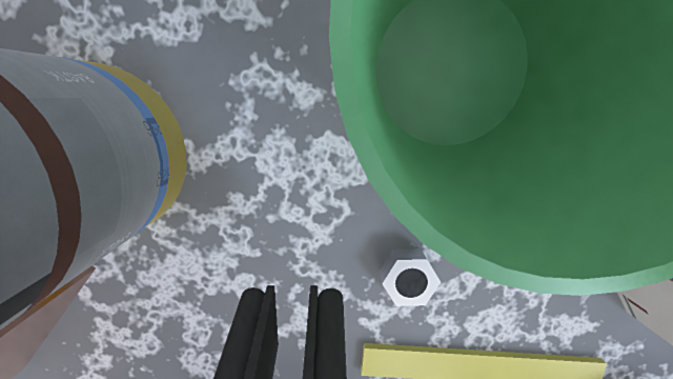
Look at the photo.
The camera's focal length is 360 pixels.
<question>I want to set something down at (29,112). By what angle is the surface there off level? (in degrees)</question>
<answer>90°</answer>
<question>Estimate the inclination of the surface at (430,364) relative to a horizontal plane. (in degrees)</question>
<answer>0°</answer>
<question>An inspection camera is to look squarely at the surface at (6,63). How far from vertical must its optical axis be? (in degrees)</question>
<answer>90°</answer>
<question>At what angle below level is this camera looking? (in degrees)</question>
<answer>76°</answer>
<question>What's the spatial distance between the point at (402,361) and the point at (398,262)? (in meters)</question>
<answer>0.050 metres</answer>
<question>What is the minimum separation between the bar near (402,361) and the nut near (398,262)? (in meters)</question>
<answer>0.025 metres</answer>
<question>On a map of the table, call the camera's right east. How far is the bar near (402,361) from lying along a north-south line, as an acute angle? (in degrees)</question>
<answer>83°</answer>
